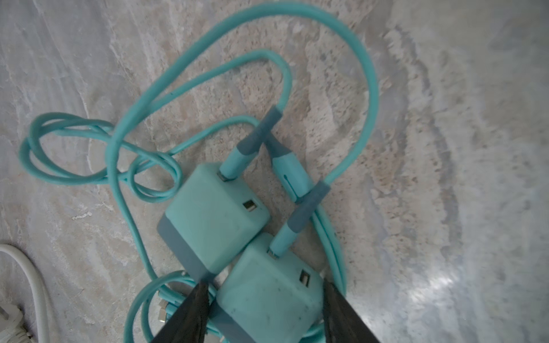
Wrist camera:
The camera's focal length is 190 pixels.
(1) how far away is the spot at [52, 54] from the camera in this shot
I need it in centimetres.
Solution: 15.3 centimetres.
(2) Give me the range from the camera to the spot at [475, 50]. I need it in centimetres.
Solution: 7.4 centimetres.
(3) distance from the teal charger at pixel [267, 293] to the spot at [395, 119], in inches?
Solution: 3.5 inches.
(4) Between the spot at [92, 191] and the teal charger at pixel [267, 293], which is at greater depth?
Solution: The spot at [92, 191].
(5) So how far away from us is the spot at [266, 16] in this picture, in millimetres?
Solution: 98 millimetres.
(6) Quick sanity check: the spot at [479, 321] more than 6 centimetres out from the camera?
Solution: Yes.
